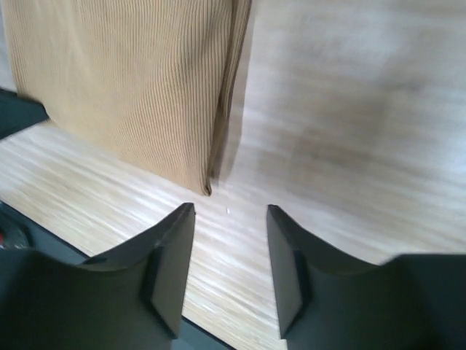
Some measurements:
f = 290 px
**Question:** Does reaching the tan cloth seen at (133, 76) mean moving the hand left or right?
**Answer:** Going by the photo, left.

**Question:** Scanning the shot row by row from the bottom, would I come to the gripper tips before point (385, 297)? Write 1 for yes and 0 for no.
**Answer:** 0.

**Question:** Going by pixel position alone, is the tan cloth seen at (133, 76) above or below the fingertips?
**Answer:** In the photo, the tan cloth seen at (133, 76) is above the fingertips.

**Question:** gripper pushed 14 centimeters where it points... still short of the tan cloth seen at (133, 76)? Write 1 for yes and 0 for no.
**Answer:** 0

